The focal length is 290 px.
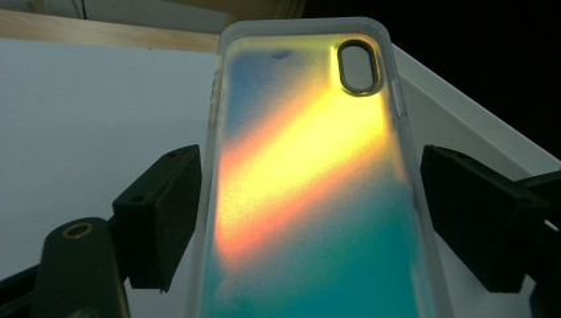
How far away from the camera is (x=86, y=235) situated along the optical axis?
0.07 meters

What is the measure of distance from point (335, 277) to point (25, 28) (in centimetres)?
40.5

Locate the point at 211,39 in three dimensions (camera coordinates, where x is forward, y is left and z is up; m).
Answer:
(0.455, 0.111, 0.191)

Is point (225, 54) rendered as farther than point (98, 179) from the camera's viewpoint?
No

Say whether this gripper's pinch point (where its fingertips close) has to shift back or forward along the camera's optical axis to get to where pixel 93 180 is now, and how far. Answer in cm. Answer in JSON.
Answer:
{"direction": "forward", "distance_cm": 7.7}

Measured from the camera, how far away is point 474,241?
0.08 meters

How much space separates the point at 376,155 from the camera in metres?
0.09

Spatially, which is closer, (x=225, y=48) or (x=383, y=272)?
(x=383, y=272)

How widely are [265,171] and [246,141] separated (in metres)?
0.01

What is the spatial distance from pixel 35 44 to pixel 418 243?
0.35 m

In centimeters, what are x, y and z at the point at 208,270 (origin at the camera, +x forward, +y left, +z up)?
(8.3, 2.1, -3.2)

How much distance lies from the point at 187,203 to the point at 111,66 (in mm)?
263

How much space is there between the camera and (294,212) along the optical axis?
0.292ft

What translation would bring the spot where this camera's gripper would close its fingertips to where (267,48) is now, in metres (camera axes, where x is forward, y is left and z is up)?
(0.007, 0.015, 0.048)

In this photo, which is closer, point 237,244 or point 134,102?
point 237,244

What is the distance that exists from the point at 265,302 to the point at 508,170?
258 mm

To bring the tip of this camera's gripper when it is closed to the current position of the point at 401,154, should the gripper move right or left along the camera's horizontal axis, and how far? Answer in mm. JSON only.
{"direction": "right", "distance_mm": 28}

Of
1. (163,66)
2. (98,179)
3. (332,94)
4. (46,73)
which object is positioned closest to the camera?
(332,94)

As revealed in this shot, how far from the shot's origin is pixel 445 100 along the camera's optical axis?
33.0 cm

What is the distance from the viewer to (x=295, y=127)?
3.85 inches

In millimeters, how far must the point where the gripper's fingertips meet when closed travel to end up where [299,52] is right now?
45

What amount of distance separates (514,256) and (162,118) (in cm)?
25.6

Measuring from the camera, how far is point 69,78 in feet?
0.82

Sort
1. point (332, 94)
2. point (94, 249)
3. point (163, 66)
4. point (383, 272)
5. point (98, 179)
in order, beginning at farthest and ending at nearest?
point (163, 66)
point (98, 179)
point (332, 94)
point (383, 272)
point (94, 249)

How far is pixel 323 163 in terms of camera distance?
93 millimetres

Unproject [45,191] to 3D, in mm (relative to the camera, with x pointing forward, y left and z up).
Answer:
(172, 142, -19)

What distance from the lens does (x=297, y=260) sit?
8.4 centimetres
